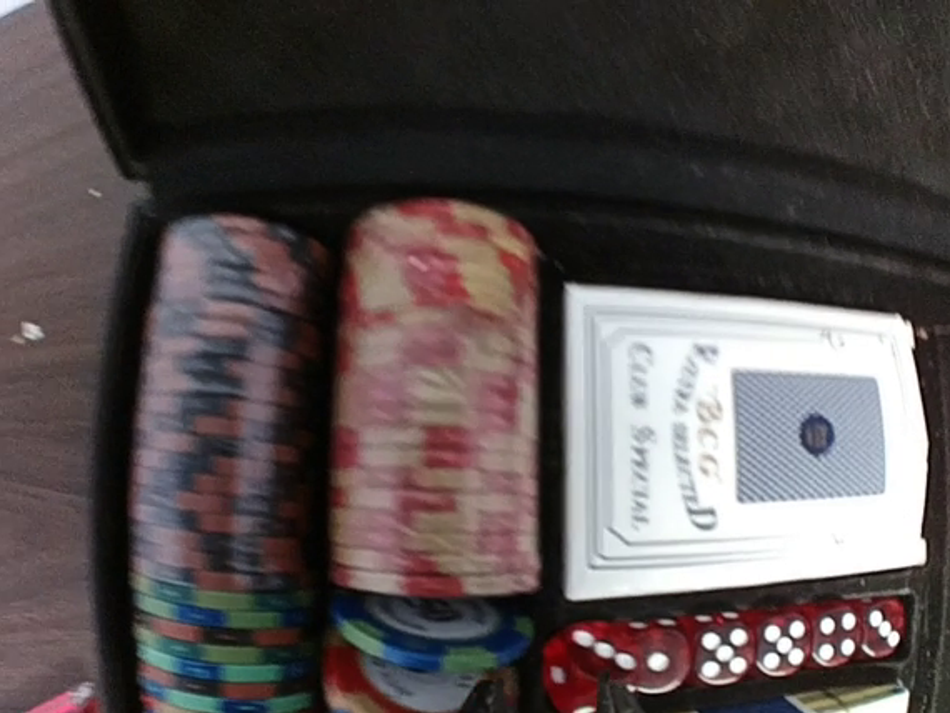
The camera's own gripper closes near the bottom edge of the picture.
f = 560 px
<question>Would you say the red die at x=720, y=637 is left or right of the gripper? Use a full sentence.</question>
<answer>To center on the red die at x=720, y=637, the arm must translate right.</answer>
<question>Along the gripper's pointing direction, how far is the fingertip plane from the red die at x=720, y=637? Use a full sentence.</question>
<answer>Depth-wise, along the approach, the red die at x=720, y=637 lies in front of the fingers by 24 mm.</answer>
